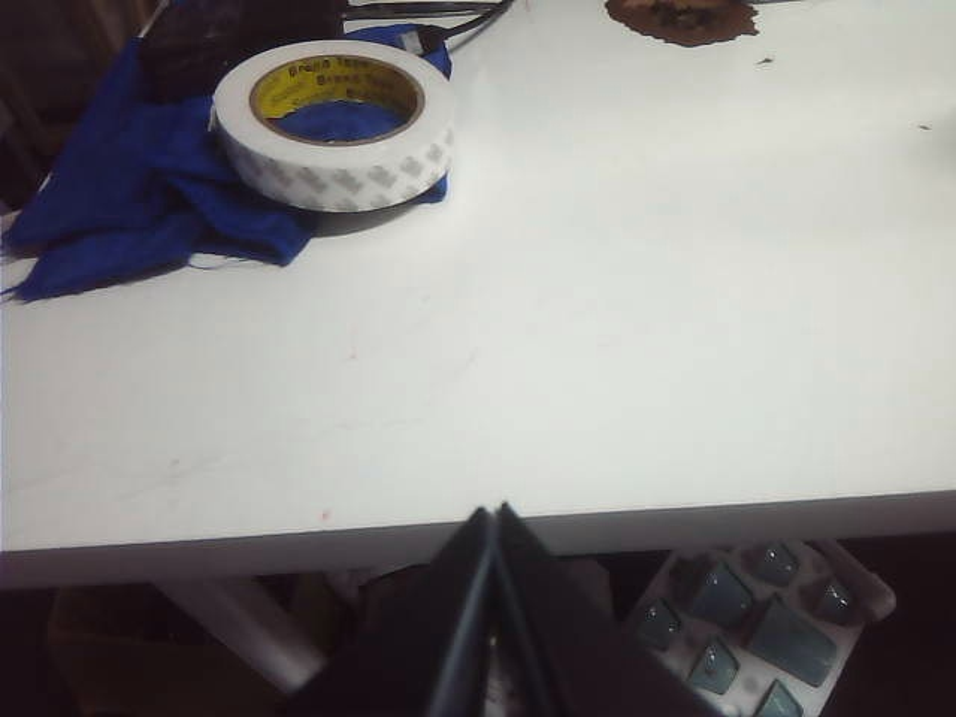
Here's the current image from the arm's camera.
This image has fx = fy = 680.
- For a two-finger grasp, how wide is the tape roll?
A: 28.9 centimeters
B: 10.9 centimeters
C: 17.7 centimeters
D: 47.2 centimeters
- B: 10.9 centimeters
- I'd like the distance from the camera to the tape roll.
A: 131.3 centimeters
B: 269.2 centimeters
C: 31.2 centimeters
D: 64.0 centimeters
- C: 31.2 centimeters
